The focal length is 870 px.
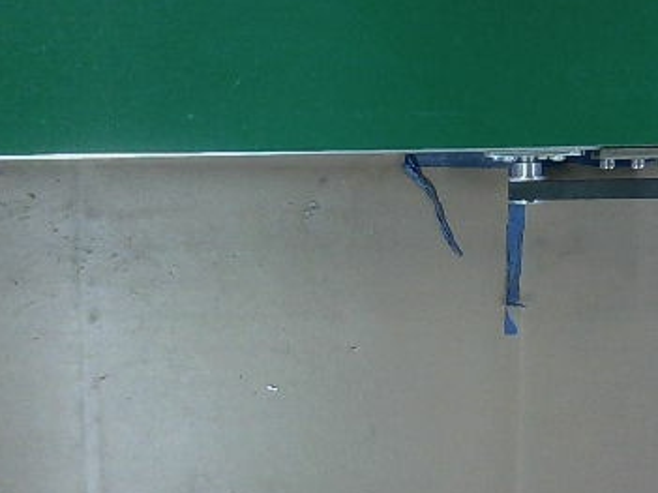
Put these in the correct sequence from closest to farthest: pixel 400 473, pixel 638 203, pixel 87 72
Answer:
pixel 87 72 → pixel 638 203 → pixel 400 473

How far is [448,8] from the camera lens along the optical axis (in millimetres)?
421

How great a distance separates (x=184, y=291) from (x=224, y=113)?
0.128 meters

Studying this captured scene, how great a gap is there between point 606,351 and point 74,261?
1.028ft

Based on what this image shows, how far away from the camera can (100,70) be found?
444mm

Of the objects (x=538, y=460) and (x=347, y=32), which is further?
(x=538, y=460)

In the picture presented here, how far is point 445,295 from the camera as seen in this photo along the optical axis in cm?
50.1

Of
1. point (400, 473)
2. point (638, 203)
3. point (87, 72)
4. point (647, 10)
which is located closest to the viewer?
point (647, 10)

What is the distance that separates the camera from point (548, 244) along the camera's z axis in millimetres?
491

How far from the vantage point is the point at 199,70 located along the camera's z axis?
438 mm

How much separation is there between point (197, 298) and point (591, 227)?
23.2 centimetres

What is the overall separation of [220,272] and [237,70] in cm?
13.1

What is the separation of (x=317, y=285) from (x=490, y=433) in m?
0.134

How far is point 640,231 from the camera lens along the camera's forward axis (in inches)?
19.05

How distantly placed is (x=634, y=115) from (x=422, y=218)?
0.138 metres

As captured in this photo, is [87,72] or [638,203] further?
[638,203]

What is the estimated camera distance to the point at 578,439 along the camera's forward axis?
1.633ft

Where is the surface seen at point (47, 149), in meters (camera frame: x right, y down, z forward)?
(-0.136, -0.048, 0.449)

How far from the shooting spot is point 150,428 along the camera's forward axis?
530 mm

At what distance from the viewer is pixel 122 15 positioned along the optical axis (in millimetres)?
442

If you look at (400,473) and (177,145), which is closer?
(177,145)

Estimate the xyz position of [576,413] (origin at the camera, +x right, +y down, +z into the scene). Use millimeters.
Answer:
(144, 98, 497)

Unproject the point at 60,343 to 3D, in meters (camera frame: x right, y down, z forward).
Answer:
(-0.155, 0.057, 0.532)
